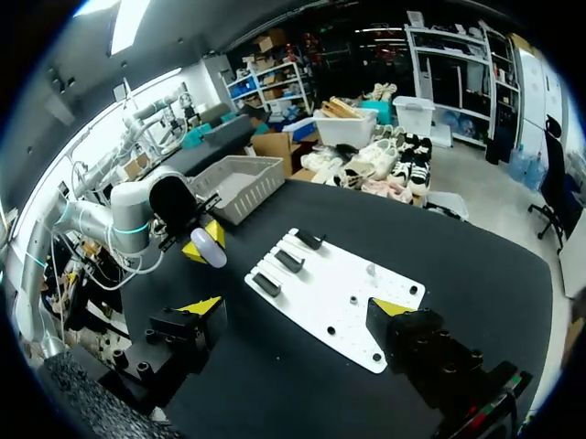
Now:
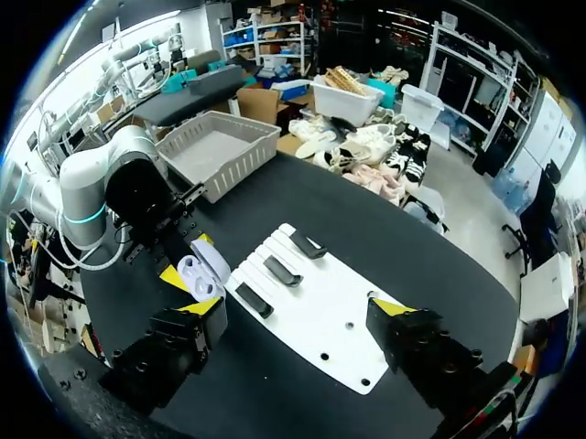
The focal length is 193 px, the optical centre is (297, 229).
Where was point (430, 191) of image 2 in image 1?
[450, 195]
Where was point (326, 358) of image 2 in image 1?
[332, 331]
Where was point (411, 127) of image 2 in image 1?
[409, 135]
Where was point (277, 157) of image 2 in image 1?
[286, 183]
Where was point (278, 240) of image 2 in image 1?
[288, 241]
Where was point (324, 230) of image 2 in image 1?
[329, 228]
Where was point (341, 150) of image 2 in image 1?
[347, 170]
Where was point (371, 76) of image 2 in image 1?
[363, 98]
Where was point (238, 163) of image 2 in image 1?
[252, 190]
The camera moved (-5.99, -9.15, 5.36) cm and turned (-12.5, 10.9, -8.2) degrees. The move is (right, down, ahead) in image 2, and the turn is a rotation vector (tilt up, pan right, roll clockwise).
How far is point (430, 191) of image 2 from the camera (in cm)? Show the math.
Match in image 1: (450, 195)
Lens distortion: too large to triangulate
Estimated depth ~ 140.5 cm
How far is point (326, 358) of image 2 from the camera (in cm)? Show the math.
Match in image 1: (332, 331)
Lens distortion: too large to triangulate
Estimated depth ~ 23.1 cm
